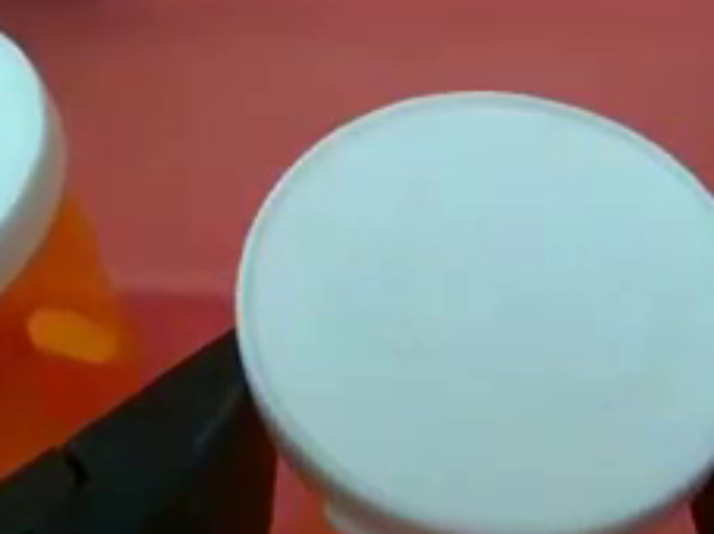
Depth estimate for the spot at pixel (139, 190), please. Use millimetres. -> 157 millimetres.
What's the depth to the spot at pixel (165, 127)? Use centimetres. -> 14.7 centimetres.
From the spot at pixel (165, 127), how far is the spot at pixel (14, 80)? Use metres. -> 0.041 metres.
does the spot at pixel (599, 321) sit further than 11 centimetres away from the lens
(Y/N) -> N.
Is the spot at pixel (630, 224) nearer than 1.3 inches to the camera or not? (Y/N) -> N.
